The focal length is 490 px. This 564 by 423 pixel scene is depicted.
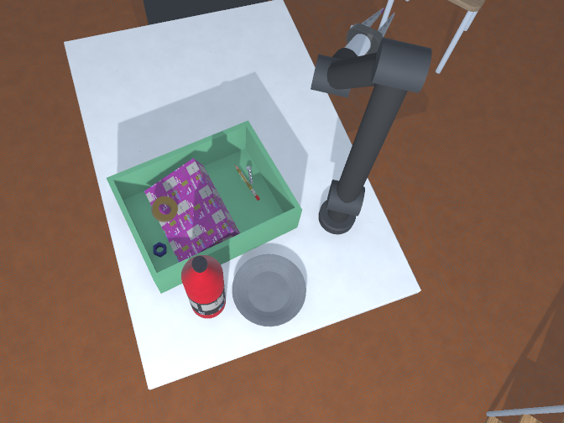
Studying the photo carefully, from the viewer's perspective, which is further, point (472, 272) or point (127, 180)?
point (472, 272)

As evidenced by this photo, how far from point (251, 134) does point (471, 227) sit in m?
1.409

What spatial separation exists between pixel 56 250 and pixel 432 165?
1779mm

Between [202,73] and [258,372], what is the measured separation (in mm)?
1164

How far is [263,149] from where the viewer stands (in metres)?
1.312

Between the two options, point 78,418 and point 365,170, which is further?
point 78,418

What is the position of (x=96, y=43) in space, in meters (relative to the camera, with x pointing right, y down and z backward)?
(-0.587, -0.531, -1.562)

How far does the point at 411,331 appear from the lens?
208.2 centimetres

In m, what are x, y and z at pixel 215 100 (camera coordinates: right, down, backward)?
(-0.204, -0.340, -1.510)

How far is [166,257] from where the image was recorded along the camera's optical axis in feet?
4.237

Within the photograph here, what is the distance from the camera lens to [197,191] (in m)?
1.259

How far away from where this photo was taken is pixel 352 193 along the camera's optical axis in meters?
1.181

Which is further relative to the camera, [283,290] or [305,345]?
[305,345]

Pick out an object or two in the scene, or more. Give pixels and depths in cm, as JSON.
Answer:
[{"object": "bottle", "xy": [204, 285], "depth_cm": 101.1}, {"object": "box", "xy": [195, 211], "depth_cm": 124.9}, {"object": "plate", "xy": [268, 289], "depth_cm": 127.6}]

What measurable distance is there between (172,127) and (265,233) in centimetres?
45.6

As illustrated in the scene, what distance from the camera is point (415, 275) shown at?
7.175 ft

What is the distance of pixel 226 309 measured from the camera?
1251 millimetres

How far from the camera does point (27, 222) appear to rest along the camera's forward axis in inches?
84.51
